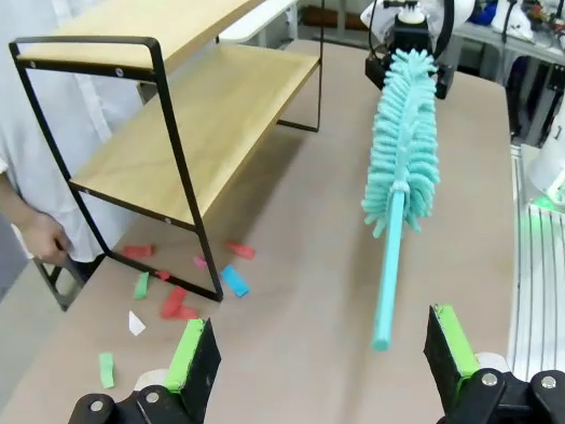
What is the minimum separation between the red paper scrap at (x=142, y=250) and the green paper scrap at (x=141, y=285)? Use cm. 3 centimetres.
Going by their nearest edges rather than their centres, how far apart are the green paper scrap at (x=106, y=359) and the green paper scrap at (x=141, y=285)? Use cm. 9 centimetres.
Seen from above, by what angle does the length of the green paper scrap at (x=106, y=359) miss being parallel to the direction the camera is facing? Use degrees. 16°.
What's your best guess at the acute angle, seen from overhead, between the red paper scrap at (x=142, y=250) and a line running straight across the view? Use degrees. 0°.
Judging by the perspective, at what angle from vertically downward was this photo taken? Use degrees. 41°.
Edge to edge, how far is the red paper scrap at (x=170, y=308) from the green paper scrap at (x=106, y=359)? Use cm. 9 centimetres.
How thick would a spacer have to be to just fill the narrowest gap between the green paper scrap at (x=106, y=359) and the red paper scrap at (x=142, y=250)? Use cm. 16 centimetres.
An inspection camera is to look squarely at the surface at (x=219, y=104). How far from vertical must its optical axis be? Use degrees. 0°.
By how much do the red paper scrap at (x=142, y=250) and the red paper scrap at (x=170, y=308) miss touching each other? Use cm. 8 centimetres.
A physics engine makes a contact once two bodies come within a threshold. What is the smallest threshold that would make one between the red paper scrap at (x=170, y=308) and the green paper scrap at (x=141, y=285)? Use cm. 3 centimetres.
